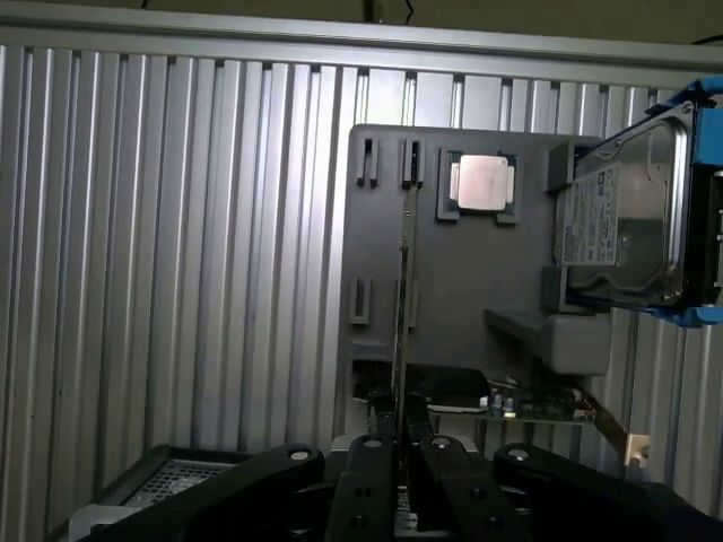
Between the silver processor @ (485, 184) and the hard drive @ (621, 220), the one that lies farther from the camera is the silver processor.
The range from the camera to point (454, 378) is 31.1 cm.
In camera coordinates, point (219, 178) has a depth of 36.6 cm.
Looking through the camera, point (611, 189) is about 26.6 cm away.
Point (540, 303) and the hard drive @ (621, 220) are 11.5 cm apart.
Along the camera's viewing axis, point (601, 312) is 32.2 cm out.
